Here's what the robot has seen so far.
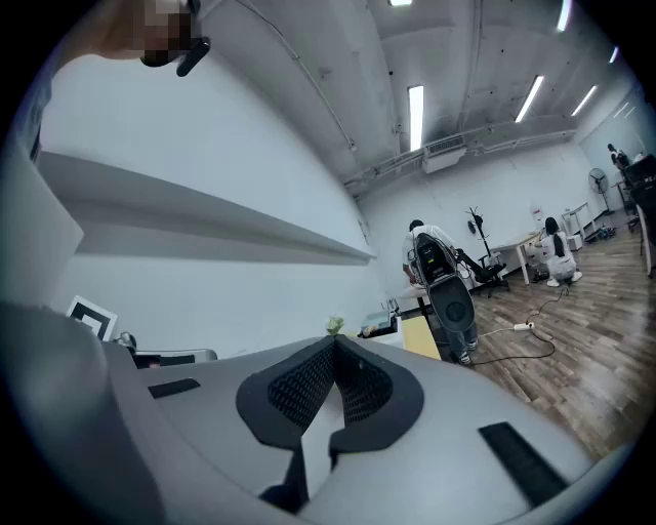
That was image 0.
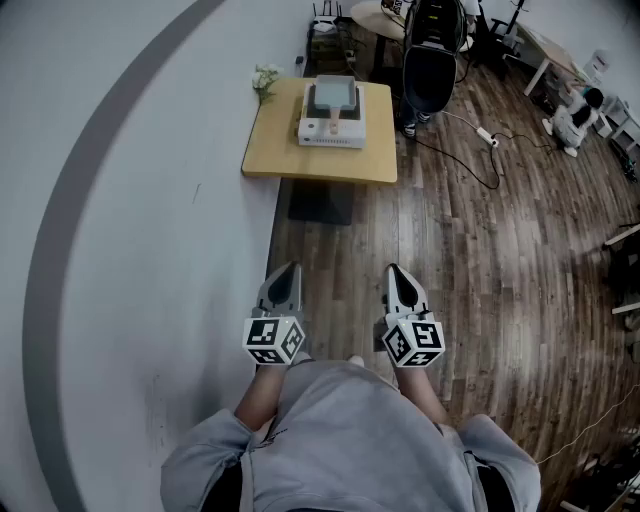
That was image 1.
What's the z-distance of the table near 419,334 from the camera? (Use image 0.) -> Maybe 27.2in.
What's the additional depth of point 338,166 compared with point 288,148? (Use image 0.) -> Just about 54.9in.
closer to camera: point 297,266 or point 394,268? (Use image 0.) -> Point 297,266 is closer to the camera.
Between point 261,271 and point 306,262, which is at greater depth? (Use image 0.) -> Point 306,262 sits farther back.
